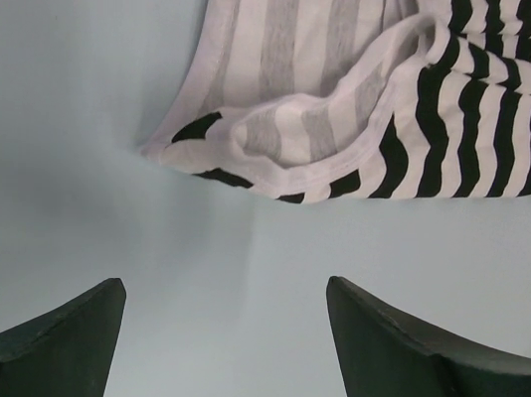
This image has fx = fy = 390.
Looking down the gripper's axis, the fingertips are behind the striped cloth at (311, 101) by 8.9cm.
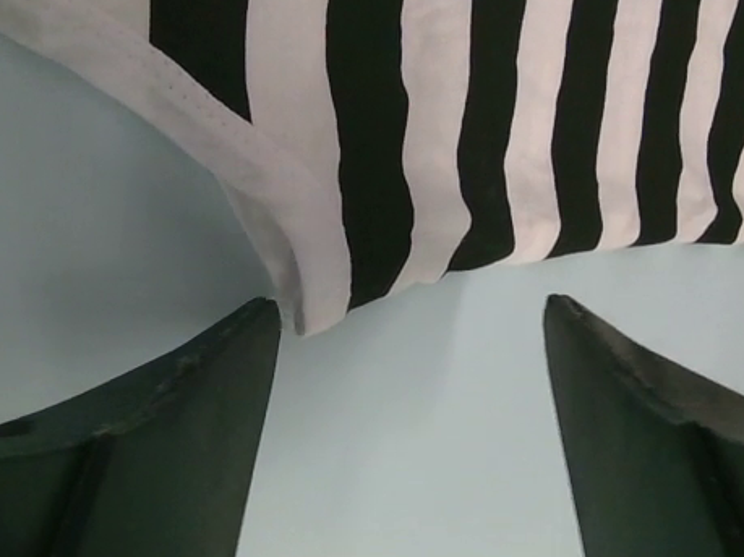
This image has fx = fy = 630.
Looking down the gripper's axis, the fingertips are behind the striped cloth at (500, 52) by 6.2cm.
